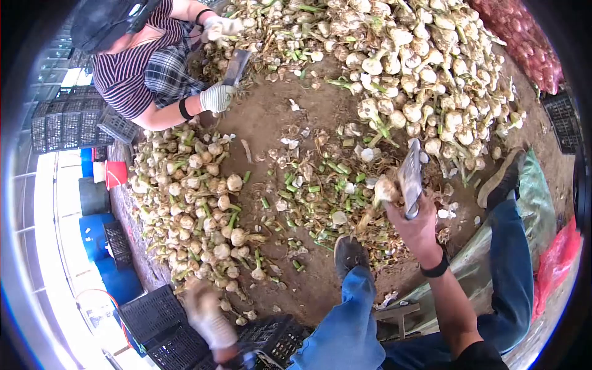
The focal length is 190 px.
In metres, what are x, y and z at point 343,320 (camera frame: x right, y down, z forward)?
(0.069, 0.206, 0.243)

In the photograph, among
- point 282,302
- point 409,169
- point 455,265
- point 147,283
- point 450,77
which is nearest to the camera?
point 409,169

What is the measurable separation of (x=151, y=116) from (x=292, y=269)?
0.719 meters

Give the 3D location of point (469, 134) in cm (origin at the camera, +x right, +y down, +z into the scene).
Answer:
(45.1, -14.7, 33.5)

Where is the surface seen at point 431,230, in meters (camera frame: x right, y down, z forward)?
(0.224, 0.069, 0.263)

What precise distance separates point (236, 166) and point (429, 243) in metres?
0.617

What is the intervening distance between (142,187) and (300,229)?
0.734 metres

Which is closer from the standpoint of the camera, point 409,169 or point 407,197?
point 409,169

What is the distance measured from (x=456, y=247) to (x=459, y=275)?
5.46 inches

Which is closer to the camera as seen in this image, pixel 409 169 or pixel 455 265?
pixel 409 169

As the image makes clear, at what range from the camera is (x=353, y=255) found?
1.637 ft

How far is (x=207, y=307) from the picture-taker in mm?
281

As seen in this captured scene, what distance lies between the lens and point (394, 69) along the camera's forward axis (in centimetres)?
36.7

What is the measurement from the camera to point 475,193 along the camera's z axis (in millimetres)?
399

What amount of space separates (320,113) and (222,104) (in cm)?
29.9

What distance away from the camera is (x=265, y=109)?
0.581 meters

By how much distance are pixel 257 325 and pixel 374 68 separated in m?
1.044

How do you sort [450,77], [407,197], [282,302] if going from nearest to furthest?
1. [407,197]
2. [450,77]
3. [282,302]

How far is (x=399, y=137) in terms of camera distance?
477 millimetres

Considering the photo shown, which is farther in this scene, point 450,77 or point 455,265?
point 455,265

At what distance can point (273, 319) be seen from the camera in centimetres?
66.8

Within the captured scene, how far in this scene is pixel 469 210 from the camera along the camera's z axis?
1.374 feet

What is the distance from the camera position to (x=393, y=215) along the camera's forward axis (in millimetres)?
300
